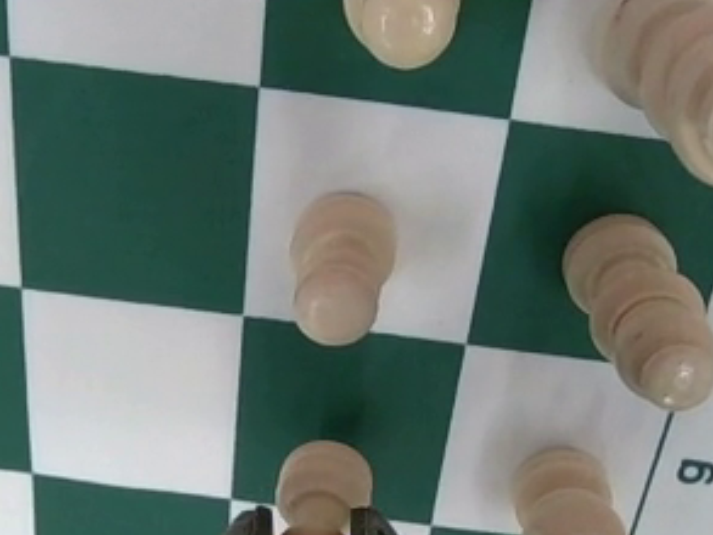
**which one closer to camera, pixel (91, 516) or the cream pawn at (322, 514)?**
The cream pawn at (322, 514)

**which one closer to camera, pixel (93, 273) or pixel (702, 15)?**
Pixel (702, 15)

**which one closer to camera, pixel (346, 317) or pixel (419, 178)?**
Pixel (346, 317)

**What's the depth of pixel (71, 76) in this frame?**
Around 14.4 centimetres

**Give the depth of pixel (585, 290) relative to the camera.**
Around 14.4 centimetres

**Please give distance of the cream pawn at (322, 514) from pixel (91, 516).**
Around 5.5 centimetres

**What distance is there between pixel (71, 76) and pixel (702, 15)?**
Around 8.7 centimetres

